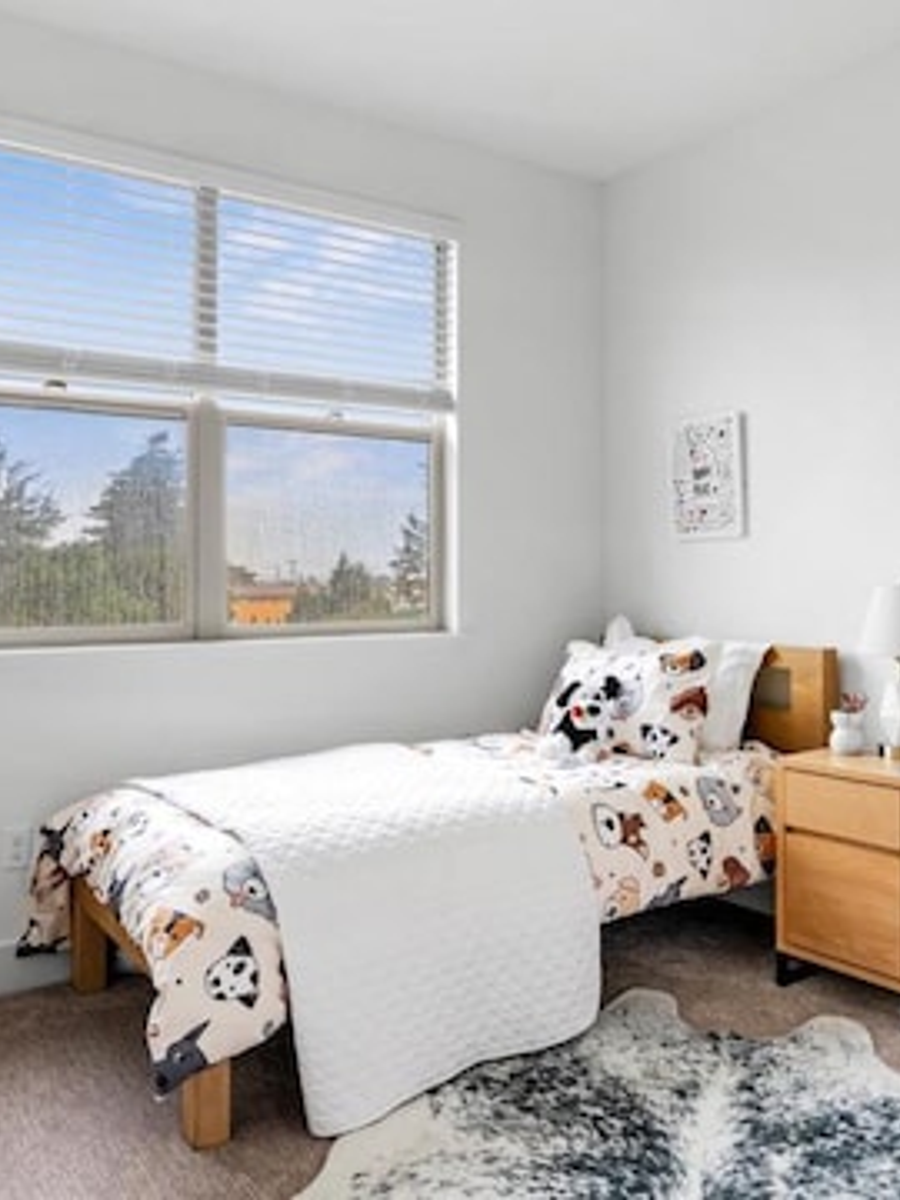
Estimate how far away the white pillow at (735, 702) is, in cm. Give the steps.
Endpoints: (742, 640), (715, 751)
Real size: about 35.3 cm
Apparent size = sqrt((742 - 715)^2 + (751 - 640)^2) = 114 px
Focal length: about 1040 px
Distance = focal length * real size / apparent size = 1040 * 35.3 / 114 = 322.0 cm
